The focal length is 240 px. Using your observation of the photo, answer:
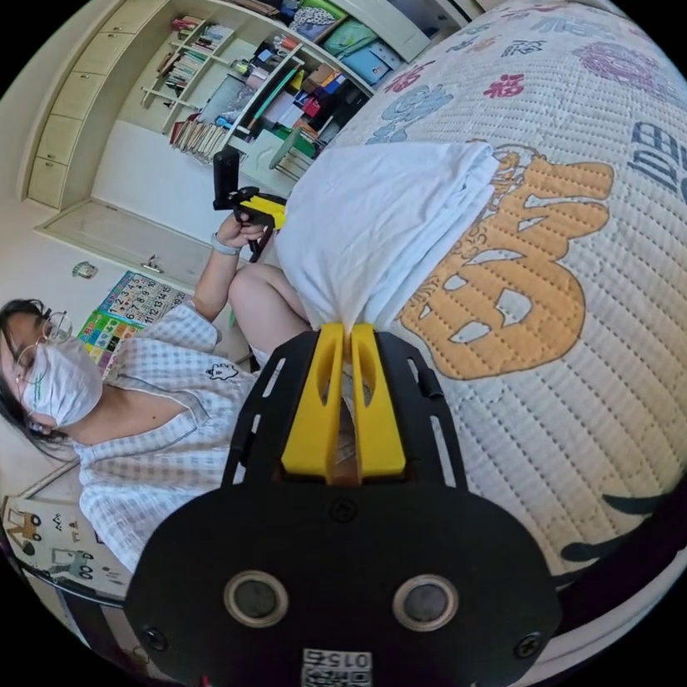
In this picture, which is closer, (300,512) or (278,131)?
(300,512)

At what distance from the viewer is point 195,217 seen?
206.8 centimetres

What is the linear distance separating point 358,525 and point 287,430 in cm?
3.6

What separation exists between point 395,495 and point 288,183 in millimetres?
2191

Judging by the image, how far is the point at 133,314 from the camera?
1.18 meters

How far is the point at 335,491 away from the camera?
50 millimetres

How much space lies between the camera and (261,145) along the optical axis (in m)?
1.38

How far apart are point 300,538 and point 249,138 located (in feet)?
7.61

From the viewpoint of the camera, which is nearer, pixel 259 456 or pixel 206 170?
pixel 259 456

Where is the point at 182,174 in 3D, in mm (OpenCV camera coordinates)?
(-1684, -1721, 1688)

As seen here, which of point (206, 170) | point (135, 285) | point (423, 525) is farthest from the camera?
point (206, 170)

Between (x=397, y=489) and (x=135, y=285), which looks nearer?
(x=397, y=489)

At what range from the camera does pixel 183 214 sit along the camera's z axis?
1.99 m

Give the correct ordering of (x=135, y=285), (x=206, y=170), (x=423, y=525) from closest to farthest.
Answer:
(x=423, y=525) → (x=135, y=285) → (x=206, y=170)

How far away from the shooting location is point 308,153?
1.61 meters

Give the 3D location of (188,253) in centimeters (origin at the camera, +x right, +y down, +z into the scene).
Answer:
(-159.9, -90.3, 198.9)

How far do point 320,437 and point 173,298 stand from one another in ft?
6.56

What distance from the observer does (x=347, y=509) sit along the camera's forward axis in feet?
0.16

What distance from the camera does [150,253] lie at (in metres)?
1.60

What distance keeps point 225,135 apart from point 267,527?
7.297 ft

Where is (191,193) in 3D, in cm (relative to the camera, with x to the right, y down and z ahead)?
(-163.2, -157.2, 187.1)

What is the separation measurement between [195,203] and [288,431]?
290.7 cm

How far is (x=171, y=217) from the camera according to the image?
1.95m
